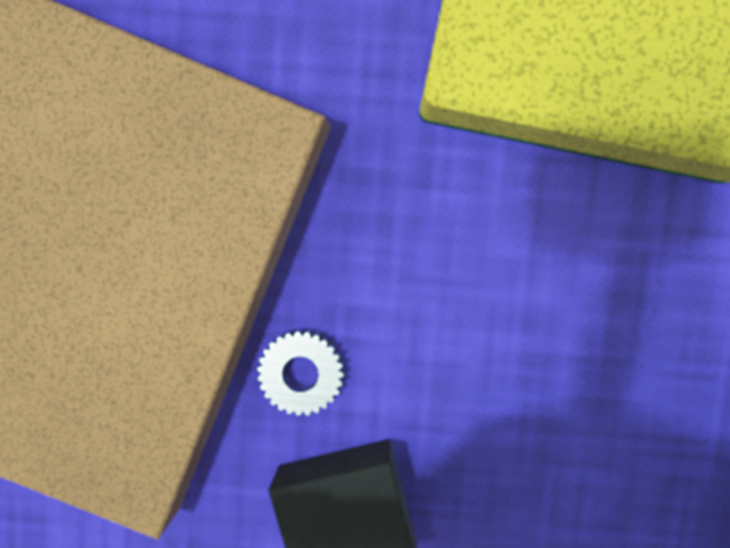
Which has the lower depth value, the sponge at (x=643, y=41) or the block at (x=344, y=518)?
the sponge

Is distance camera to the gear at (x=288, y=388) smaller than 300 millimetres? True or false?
true

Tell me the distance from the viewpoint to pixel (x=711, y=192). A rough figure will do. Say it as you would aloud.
two hundred four millimetres

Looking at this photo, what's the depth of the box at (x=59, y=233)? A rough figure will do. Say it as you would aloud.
one hundred eighty-nine millimetres

